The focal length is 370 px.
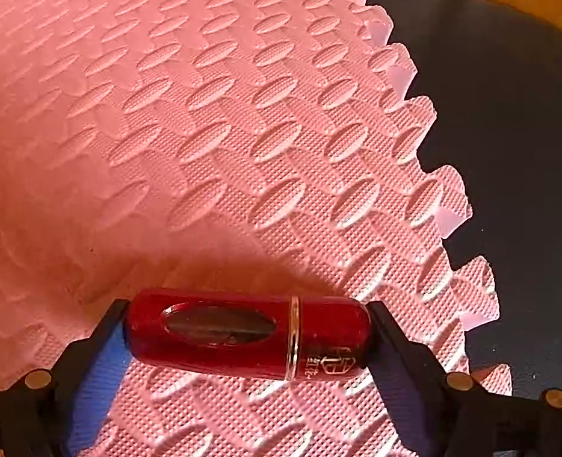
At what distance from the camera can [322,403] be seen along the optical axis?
0.371ft

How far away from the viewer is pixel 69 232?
0.432ft

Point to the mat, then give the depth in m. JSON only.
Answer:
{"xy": [136, 122], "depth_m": 0.158}

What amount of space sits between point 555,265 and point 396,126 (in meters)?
0.127

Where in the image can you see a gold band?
(294,338)

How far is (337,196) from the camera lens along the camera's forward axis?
150mm

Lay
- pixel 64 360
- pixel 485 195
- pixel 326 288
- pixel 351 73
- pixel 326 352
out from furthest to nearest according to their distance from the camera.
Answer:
pixel 351 73 > pixel 485 195 > pixel 326 288 > pixel 326 352 > pixel 64 360

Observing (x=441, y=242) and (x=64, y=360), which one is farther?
(x=441, y=242)

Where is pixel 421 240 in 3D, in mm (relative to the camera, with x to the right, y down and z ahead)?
(58, 5, 144)

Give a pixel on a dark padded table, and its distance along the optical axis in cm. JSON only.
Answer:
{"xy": [557, 122], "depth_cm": 23.0}

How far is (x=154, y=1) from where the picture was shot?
20.5cm

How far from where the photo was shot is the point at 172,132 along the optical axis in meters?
0.157

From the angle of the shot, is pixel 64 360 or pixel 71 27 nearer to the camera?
pixel 64 360

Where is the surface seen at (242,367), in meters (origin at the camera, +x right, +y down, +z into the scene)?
(-0.010, 0.039, 0.099)

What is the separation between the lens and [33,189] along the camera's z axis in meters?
0.138

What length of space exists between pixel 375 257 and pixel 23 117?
0.186 m

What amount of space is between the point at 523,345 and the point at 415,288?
0.071 meters

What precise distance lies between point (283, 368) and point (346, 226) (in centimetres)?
6.6

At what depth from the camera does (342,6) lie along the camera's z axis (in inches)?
8.50

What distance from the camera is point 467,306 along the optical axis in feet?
0.434
